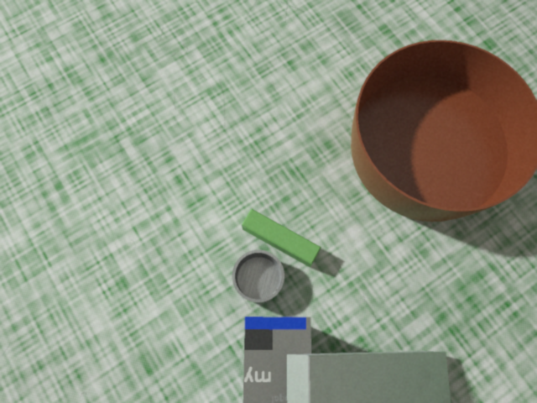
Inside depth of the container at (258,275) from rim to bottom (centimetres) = 1.2 centimeters
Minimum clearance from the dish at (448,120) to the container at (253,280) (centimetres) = 7.5 centimeters
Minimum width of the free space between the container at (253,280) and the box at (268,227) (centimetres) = 0.7 centimeters
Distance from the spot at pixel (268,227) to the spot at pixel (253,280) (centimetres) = 3.5 centimeters
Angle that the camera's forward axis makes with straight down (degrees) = 16 deg
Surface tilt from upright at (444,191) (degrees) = 90 deg
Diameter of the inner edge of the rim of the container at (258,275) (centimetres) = 2.8 centimeters
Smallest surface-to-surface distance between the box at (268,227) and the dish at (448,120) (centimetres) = 5.0 centimeters
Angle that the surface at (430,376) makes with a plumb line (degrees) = 47 deg
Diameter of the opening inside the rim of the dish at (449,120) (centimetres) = 11.1 centimeters
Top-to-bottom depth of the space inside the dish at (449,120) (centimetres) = 3.5 centimeters
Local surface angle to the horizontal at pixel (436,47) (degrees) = 87 deg
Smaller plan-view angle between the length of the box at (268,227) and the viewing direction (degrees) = 61 deg
